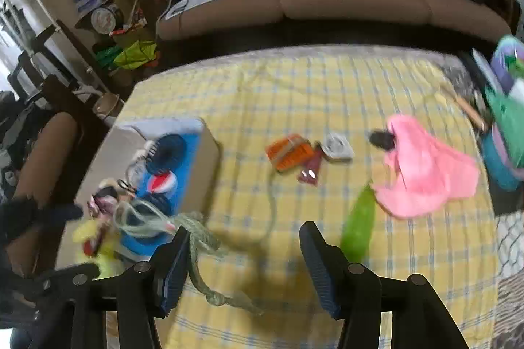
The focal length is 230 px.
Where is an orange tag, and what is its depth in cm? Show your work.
Pixel: (290, 151)
Endpoints: (270, 160), (309, 143)
Apparent size = √((309 − 270)² + (160 − 143)²) = 43 px
True size ≈ 5.8 cm
Distance = focal length × true size ÷ apparent size = 230 × 5.8 ÷ 43 = 31.0 cm
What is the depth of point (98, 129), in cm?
85.8
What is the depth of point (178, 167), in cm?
27.4
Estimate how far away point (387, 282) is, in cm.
6.7
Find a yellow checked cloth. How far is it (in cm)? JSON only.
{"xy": [250, 103], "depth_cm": 38.0}
